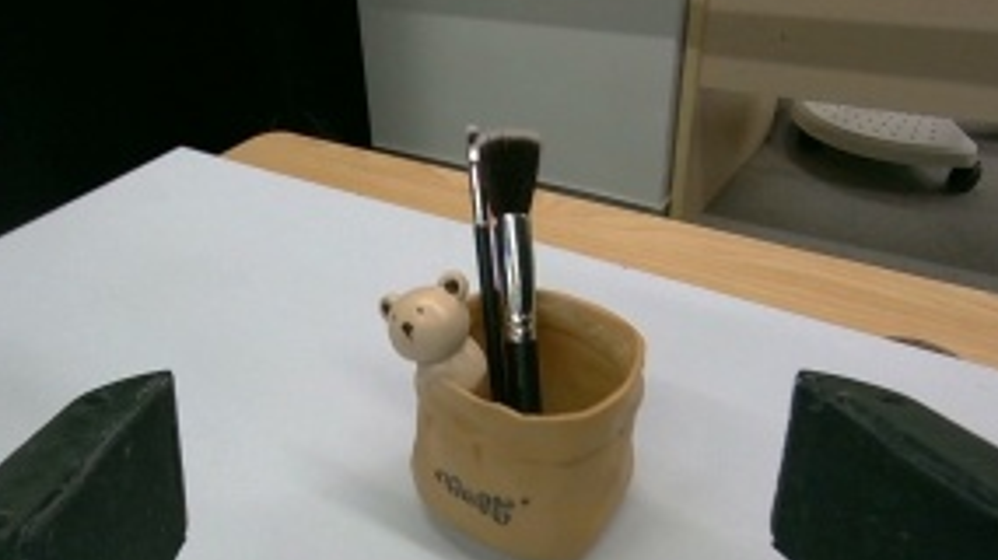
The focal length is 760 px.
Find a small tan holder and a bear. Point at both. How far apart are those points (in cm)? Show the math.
Small tan holder: pixel (520, 477), depth ≈ 24.9 cm
Bear: pixel (425, 313), depth ≈ 24.1 cm
Difference across the image ≈ 6.2 cm
Depth difference = 24.9 - 24.1 = 0.8 cm
Total distance = √(difference across the image² + depth difference²) = √(6.2² + 0.8²) = 6.3 cm
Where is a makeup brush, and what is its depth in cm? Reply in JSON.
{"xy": [509, 148], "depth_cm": 27.0}
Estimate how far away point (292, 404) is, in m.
0.368
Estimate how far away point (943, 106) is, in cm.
119.6
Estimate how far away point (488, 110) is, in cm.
166.2
